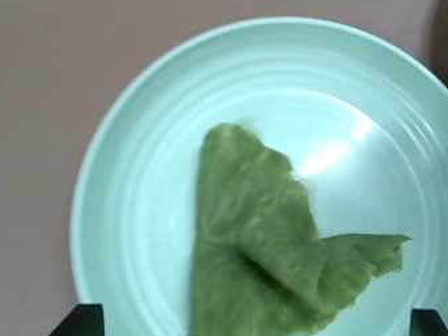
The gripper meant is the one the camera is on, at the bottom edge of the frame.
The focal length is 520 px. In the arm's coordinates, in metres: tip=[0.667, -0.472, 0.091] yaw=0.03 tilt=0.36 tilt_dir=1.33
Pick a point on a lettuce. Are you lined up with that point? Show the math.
Lettuce: at (260, 259)
Going straight down, the gripper lands at: (253, 317)
Gap right in the image ≈ 0.004 m
Gap up in the image ≈ 0.025 m
Image right, in the arm's axes = (cos(yaw), sin(yaw)) = (cos(0.03), sin(0.03)) = (1.000, 0.030)
Image up, in the arm's axes = (-sin(yaw), cos(yaw)) = (-0.030, 1.000)
Move = gap right × image right + gap up × image up = 0.004 × (1.000, 0.030) + 0.025 × (-0.030, 1.000) = (0.003, 0.025) m
New position = tip + move = (0.667, -0.472) + (0.003, 0.025) = (0.670, -0.447) m
Length of the move = √(0.003² + 0.025²) = 0.025 m
Lined up (within 0.02 m)? 0.025 ≥ 0.02, so no
